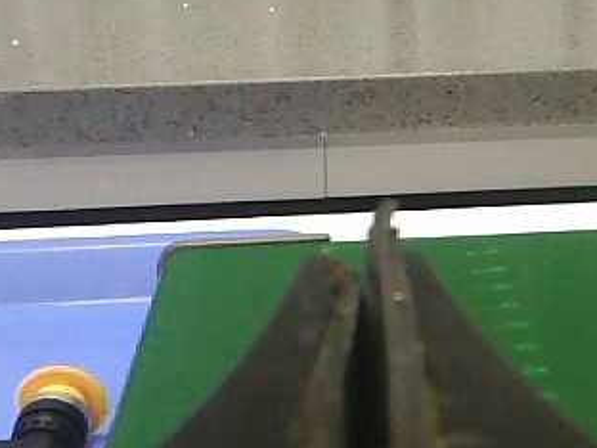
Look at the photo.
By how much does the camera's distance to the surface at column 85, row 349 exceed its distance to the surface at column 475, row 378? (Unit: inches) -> 16.4 inches
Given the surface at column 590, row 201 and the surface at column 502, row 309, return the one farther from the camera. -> The surface at column 590, row 201
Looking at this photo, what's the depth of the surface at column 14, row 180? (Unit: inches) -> 24.9 inches
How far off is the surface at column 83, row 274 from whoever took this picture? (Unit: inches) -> 21.3 inches
